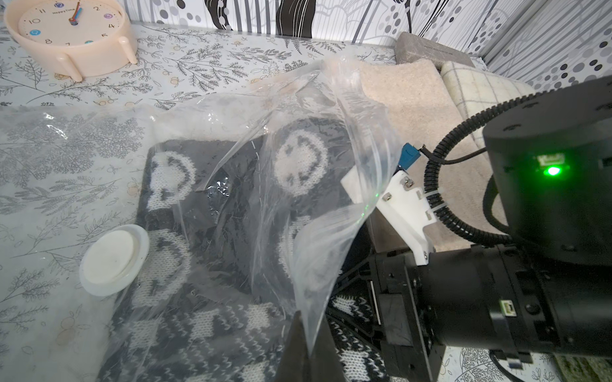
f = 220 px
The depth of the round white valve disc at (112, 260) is 19.2cm.
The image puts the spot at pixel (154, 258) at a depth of 21.3cm.
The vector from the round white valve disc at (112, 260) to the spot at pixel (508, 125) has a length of 28.7cm.
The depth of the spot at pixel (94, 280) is 18.9cm.
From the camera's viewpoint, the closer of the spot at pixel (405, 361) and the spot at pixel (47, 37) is the spot at pixel (405, 361).
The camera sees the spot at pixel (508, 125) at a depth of 10.5cm.
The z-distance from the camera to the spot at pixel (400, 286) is 13.3cm.
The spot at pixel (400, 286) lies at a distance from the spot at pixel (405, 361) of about 3.8cm.
